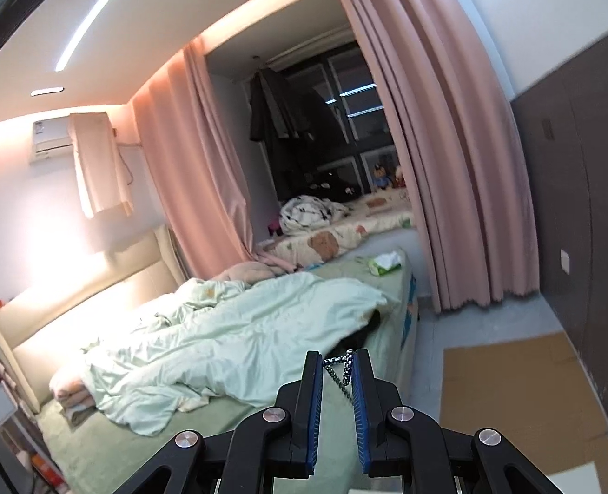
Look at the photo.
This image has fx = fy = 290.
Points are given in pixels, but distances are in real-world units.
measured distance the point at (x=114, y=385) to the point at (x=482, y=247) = 196.1 cm
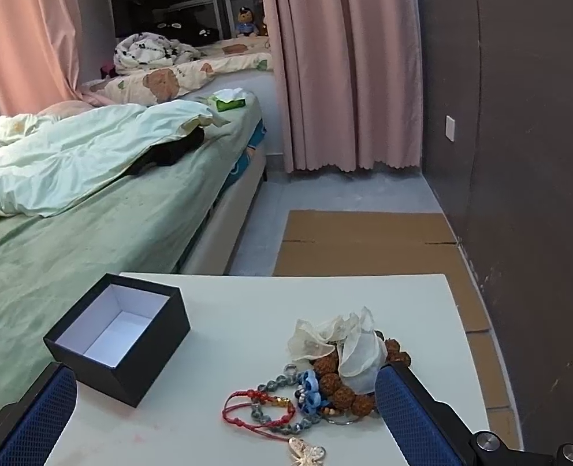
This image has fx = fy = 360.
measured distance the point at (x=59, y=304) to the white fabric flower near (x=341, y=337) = 38.2 cm
